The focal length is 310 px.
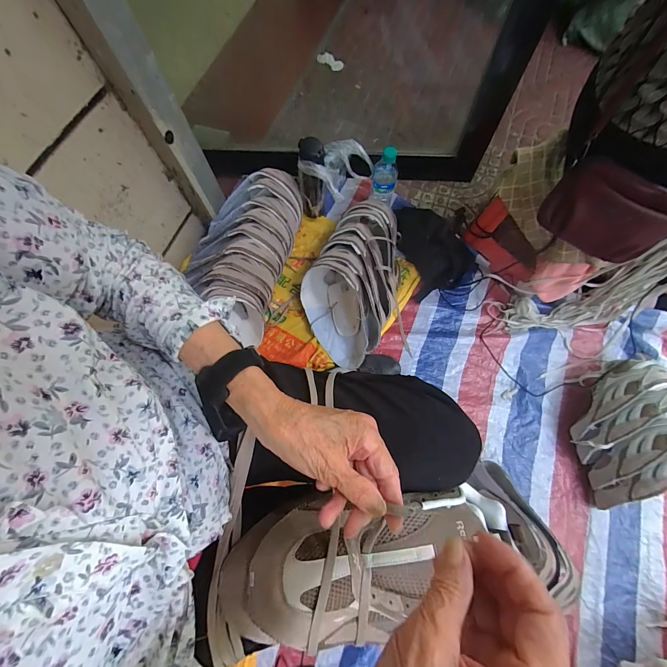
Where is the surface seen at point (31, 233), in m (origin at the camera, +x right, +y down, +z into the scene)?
(-0.194, -0.064, 0.202)

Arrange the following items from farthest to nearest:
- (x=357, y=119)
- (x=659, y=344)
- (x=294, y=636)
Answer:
(x=357, y=119) → (x=659, y=344) → (x=294, y=636)

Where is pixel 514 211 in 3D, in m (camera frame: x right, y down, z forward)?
(0.430, -0.289, 0.744)

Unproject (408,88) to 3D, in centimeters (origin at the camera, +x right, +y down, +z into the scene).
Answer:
(29.8, -96.9, 124.2)

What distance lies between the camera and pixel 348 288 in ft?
2.585

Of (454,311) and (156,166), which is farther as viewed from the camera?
(454,311)

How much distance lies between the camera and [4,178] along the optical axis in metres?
0.200

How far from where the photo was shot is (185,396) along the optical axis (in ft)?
1.064

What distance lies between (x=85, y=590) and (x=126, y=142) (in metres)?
0.709

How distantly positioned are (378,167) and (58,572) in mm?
918

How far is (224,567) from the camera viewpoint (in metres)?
0.299

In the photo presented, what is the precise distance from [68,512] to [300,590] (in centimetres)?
18.6

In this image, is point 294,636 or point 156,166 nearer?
point 294,636

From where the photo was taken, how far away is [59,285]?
0.744 ft

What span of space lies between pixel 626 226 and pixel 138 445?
76.8 cm

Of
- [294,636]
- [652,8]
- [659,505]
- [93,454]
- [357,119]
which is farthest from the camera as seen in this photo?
[357,119]

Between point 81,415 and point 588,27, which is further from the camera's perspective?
point 588,27

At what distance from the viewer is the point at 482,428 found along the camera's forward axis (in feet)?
2.503

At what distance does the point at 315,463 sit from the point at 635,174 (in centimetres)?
67.9

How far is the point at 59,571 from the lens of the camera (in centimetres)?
17.6

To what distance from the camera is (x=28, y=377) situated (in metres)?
0.187

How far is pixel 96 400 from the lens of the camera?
211 mm

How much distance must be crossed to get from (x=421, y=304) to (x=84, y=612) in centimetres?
82.4
